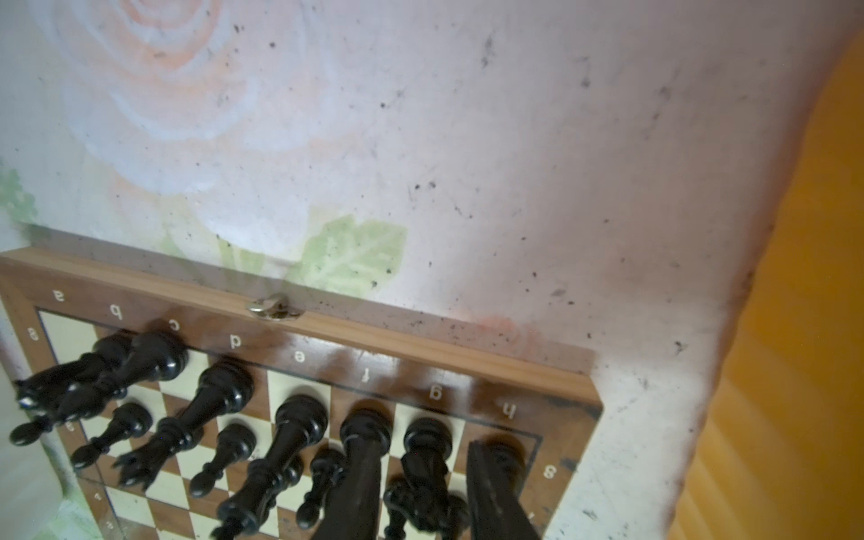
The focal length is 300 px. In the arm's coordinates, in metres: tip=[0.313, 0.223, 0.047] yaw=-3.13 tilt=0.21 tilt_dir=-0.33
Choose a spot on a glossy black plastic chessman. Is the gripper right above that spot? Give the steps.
Glossy black plastic chessman: pixel (226, 387)
Where the gripper would land: (429, 418)
Gap right in the picture: about -0.074 m
Gap up in the picture: about 0.008 m
Picture right, in the arm's axes = (cos(yaw), sin(yaw)) = (cos(-3.13), sin(-3.13)) = (-1.000, -0.012)
Picture up, in the arm's axes = (-sin(yaw), cos(yaw)) = (0.012, -1.000)
Move = gap right * picture right + gap up * picture up = -0.074 * (-1.000, -0.012) + 0.008 * (0.012, -1.000) = (0.074, -0.007) m
New position = tip + move = (0.313, 0.223) + (0.074, -0.007) = (0.387, 0.216) m
Length of the move = sqrt(0.074^2 + (-0.007)^2) = 0.074 m
Lined up (within 0.02 m)? 0.074 >= 0.02, so no
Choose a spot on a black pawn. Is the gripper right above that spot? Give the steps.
Black pawn: pixel (235, 439)
Where the gripper would land: (429, 418)
Gap right in the picture: about -0.080 m
Gap up in the picture: about -0.020 m
Picture right, in the arm's axes = (cos(yaw), sin(yaw)) = (cos(-3.13), sin(-3.13)) = (-1.000, -0.012)
Picture up, in the arm's axes = (-sin(yaw), cos(yaw)) = (0.012, -1.000)
Move = gap right * picture right + gap up * picture up = -0.080 * (-1.000, -0.012) + (-0.020) * (0.012, -1.000) = (0.080, 0.021) m
New position = tip + move = (0.313, 0.223) + (0.080, 0.021) = (0.393, 0.244) m
Length of the move = sqrt(0.080^2 + 0.021^2) = 0.083 m
Lined up (within 0.02 m)? 0.083 >= 0.02, so no
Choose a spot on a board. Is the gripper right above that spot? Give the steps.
Board: pixel (70, 300)
Where the gripper would land: (429, 418)
Gap right in the picture: about -0.145 m
Gap up in the picture: about 0.032 m
Picture right, in the arm's axes = (cos(yaw), sin(yaw)) = (cos(-3.13), sin(-3.13)) = (-1.000, -0.012)
Picture up, in the arm's axes = (-sin(yaw), cos(yaw)) = (0.012, -1.000)
Move = gap right * picture right + gap up * picture up = -0.145 * (-1.000, -0.012) + 0.032 * (0.012, -1.000) = (0.145, -0.030) m
New position = tip + move = (0.313, 0.223) + (0.145, -0.030) = (0.458, 0.193) m
Length of the move = sqrt(0.145^2 + (-0.030)^2) = 0.148 m
Lined up (within 0.02 m)? 0.148 >= 0.02, so no
